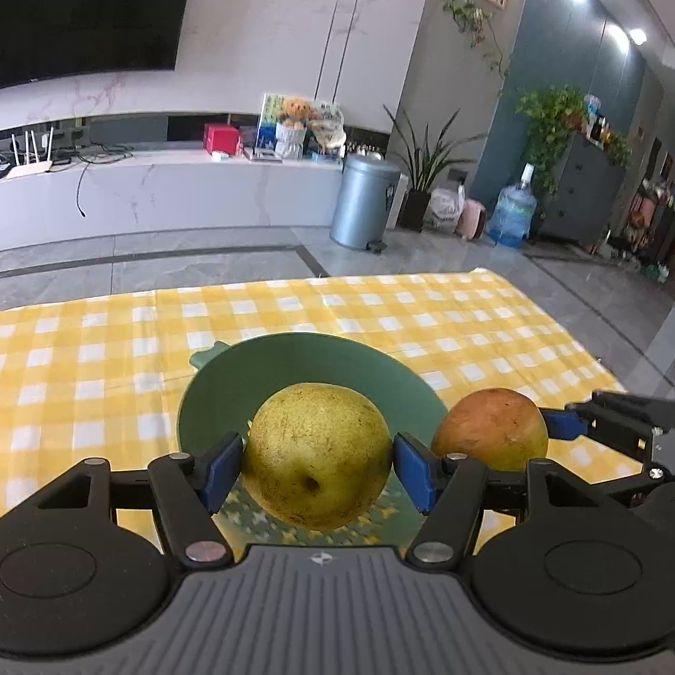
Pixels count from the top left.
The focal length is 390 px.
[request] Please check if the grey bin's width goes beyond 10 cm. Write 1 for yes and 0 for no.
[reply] 1
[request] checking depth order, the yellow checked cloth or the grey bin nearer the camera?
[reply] the yellow checked cloth
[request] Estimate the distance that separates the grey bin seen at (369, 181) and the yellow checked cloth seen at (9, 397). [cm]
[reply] 150.9 cm
